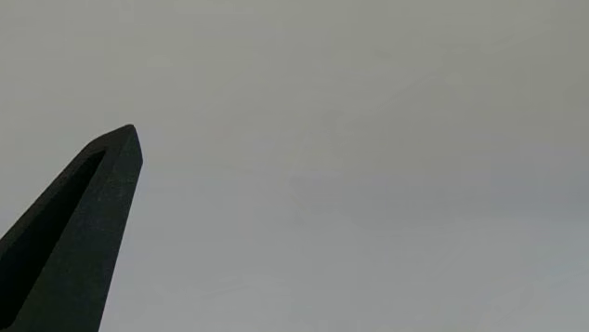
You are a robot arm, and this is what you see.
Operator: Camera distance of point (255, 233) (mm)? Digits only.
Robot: 391
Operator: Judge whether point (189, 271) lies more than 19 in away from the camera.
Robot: No
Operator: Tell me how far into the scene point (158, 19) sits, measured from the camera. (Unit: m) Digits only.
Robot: 0.558
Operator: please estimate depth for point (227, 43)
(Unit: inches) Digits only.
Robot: 20.9
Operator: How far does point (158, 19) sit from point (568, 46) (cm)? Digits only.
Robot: 37.0
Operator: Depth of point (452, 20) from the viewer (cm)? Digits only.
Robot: 55.0
